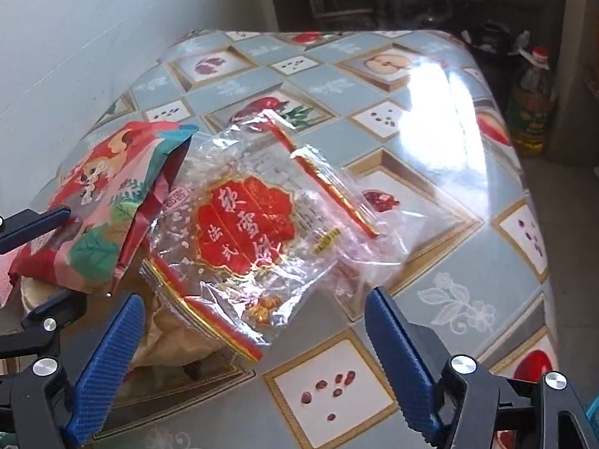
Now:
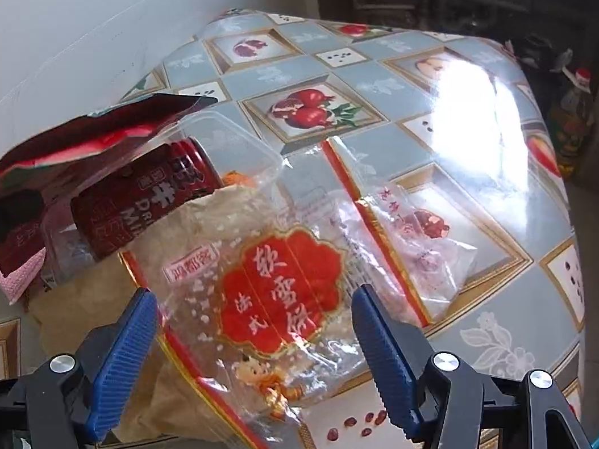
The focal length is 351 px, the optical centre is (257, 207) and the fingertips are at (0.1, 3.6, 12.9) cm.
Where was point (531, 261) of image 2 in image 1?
[482, 222]
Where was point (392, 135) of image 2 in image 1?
[343, 129]
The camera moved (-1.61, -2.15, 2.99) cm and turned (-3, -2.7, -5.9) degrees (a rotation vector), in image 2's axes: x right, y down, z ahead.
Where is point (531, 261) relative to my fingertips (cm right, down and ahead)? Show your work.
Same point in image 1: (482, 222)
Lens distortion: too large to triangulate
Estimated depth ≈ 20.5 cm
Right of the camera ≈ 20.9 cm
Down from the camera ≈ 4.1 cm
Offset = (right, down, depth) - fingertips = (20.9, 4.1, 20.5) - (0.1, 3.6, 12.9) = (20.8, 0.5, 7.6) cm
Is that point where the fingertips would close? no
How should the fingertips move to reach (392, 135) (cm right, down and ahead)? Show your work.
Same point in image 1: (343, 129)
Lens distortion: too large to triangulate
Estimated depth ≈ 33.1 cm
Right of the camera ≈ 13.6 cm
Down from the camera ≈ -7.3 cm
Offset = (right, down, depth) - fingertips = (13.6, -7.3, 33.1) - (0.1, 3.6, 12.9) = (13.5, -10.9, 20.2) cm
Is that point where the fingertips would close? no
